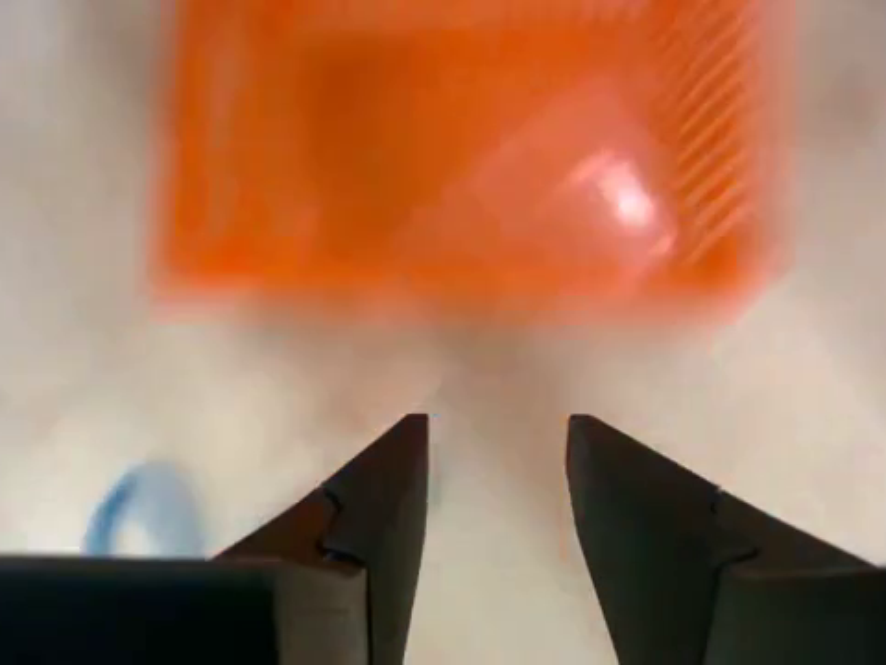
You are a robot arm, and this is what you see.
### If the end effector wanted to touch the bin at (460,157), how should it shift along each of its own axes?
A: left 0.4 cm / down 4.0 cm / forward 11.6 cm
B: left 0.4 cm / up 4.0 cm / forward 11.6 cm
B

